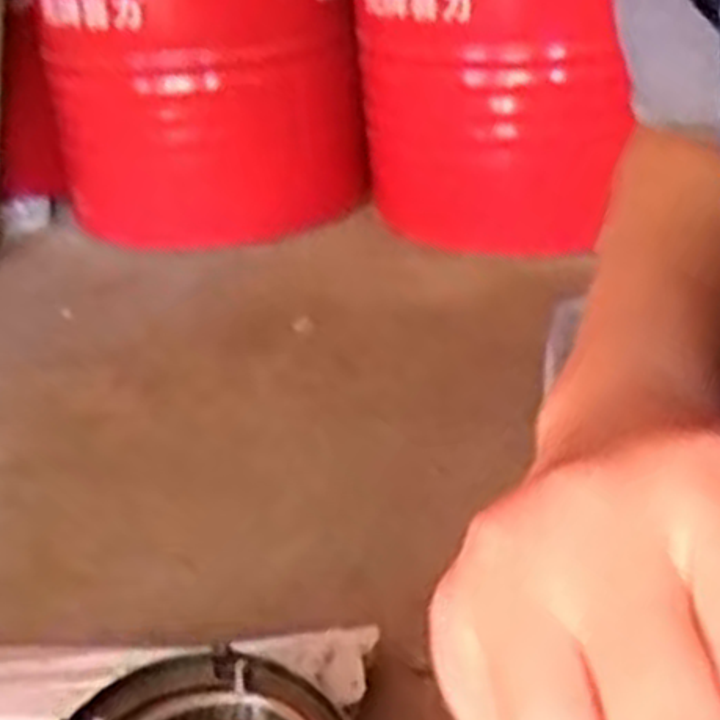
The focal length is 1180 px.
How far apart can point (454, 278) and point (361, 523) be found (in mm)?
541

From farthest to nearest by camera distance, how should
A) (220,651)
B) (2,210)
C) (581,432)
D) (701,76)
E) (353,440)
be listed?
(2,210) > (353,440) > (220,651) > (701,76) > (581,432)

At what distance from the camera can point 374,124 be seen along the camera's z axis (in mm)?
1839

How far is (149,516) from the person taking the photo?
1.25 meters

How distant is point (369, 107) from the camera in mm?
1837

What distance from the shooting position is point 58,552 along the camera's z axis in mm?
1213

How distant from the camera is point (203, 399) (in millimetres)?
1439

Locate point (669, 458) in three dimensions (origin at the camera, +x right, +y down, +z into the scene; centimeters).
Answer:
(5.2, 1.7, 19.8)

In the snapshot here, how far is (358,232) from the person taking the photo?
1.84m

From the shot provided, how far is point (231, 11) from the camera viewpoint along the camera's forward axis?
5.933ft

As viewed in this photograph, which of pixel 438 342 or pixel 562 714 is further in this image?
pixel 438 342

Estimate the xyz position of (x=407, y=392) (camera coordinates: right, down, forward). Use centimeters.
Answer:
(5.6, 3.8, 140.0)

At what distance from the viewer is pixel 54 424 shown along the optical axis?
1.43m

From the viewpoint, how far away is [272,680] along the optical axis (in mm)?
882

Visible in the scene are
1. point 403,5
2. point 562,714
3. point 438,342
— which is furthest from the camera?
point 403,5

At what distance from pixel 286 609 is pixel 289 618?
2.3 cm

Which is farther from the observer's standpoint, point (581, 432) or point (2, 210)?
point (2, 210)

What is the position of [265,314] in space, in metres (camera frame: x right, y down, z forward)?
(-0.128, -0.064, 1.635)

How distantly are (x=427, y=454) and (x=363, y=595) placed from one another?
245 mm

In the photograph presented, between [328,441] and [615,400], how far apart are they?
1.05m

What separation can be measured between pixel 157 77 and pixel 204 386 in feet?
2.09

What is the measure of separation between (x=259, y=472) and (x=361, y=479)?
0.383 ft
